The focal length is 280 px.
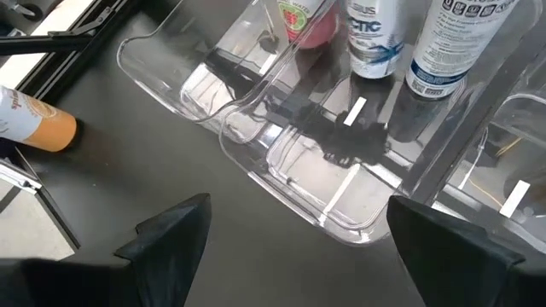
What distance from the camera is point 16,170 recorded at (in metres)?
0.43

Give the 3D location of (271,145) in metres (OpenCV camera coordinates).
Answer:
(-0.003, -0.012, 0.355)

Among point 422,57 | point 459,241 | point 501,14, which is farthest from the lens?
point 422,57

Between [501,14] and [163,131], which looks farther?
[163,131]

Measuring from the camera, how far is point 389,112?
0.33 m

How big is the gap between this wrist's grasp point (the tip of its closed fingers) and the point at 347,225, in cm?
21.6

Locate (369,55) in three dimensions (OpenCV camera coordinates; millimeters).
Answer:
(100, -104, 286)

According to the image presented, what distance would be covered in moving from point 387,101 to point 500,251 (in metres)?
0.29

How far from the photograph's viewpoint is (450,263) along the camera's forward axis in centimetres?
7.3

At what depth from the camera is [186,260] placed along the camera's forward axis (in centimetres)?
8.4

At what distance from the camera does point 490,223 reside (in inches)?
10.60

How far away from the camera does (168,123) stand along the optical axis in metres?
0.41

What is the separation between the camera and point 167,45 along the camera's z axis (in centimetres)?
45.4

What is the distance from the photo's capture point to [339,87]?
35.2cm

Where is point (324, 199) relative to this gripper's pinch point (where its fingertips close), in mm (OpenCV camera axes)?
(48, 33, 209)

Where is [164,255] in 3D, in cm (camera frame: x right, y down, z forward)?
(-2.8, 2.6, 7.1)

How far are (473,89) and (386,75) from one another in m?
0.09

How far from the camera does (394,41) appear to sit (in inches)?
10.58

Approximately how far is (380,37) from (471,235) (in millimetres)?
238

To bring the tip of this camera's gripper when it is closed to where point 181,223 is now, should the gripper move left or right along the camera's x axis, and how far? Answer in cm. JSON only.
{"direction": "left", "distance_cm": 3.7}

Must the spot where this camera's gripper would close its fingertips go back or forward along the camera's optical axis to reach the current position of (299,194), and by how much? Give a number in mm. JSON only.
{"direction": "forward", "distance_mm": 218}

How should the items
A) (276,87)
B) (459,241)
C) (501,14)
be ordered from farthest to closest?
1. (276,87)
2. (501,14)
3. (459,241)

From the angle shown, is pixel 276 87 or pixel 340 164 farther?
pixel 276 87

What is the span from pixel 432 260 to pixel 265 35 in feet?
1.28

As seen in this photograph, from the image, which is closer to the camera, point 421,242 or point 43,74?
point 421,242

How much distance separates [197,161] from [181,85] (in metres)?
0.13

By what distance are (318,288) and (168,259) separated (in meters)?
0.26
